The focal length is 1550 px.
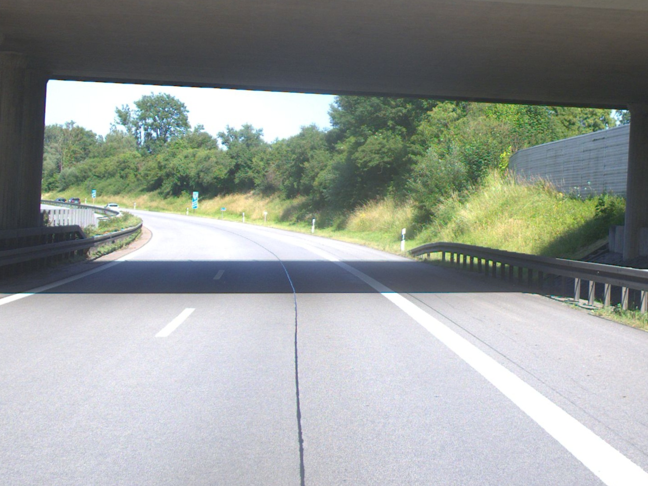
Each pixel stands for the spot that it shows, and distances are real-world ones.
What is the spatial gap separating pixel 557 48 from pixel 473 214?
42491 mm

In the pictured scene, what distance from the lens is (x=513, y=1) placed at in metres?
25.9

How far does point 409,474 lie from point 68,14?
73.5 feet

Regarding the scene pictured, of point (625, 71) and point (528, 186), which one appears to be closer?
point (625, 71)

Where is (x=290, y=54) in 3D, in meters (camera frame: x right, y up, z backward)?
(-0.76, 4.17, -34.62)

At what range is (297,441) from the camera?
10612mm

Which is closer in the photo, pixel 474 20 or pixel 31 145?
pixel 474 20

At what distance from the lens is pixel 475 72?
36192 millimetres

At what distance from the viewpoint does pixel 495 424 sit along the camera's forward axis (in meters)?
11.6

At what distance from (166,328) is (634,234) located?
24.9 meters

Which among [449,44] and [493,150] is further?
[493,150]

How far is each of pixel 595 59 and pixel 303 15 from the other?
7434 mm

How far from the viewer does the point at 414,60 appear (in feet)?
113

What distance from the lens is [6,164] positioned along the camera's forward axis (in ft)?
111

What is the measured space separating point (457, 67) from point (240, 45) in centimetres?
525

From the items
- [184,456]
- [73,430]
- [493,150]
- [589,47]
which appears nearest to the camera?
[184,456]

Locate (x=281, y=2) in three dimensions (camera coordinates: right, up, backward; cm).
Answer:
(-74, 420, -2723)

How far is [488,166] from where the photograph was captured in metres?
79.3

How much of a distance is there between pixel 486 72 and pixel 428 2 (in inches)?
387

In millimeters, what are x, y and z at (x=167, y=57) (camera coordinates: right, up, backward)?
(-3651, 4315, -36380)

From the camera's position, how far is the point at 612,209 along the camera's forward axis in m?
48.0

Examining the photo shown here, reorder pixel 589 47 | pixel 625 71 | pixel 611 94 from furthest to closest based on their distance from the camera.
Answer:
pixel 611 94, pixel 625 71, pixel 589 47

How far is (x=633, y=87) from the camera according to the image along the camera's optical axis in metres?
37.9
